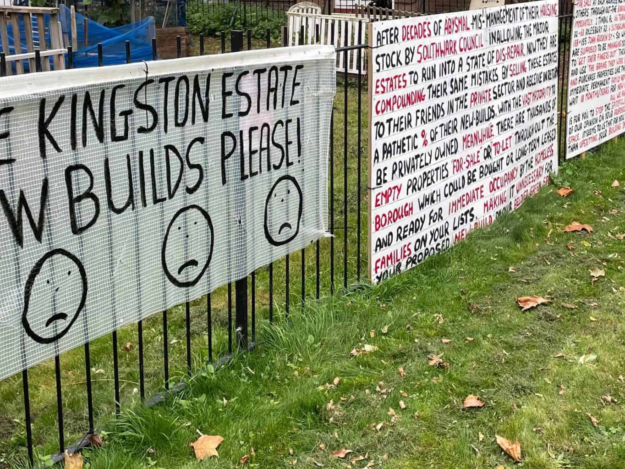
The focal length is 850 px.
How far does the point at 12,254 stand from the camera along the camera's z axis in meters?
3.11

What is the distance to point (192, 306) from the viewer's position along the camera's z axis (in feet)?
17.3

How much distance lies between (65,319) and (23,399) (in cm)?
105

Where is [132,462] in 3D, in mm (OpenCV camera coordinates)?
(-718, 907, 3550)

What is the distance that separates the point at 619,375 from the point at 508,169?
8.84 ft

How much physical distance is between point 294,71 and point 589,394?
7.14 feet

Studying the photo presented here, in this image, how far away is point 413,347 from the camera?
456 cm

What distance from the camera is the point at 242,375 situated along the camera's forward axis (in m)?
4.26

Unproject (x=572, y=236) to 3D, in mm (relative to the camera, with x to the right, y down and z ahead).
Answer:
(1951, 13, 6276)

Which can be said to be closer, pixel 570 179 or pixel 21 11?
pixel 570 179

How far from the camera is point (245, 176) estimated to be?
423 cm

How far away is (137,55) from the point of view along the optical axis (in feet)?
31.4

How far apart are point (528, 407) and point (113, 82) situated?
2.34 m

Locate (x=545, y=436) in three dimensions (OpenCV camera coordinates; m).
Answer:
(1.01, 0.87, 3.72)

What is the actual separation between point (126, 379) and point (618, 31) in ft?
21.1

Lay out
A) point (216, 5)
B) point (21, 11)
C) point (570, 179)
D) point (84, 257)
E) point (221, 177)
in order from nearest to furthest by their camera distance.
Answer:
point (84, 257)
point (221, 177)
point (570, 179)
point (21, 11)
point (216, 5)

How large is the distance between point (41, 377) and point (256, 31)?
51.7 ft

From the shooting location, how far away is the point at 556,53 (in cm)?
718

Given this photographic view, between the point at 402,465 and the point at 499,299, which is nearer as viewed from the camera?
the point at 402,465

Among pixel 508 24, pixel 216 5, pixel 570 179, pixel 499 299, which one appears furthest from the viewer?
pixel 216 5

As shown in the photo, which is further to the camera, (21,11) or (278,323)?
(21,11)

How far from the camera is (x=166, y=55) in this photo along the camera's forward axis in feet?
37.9

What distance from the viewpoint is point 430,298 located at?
5150 millimetres
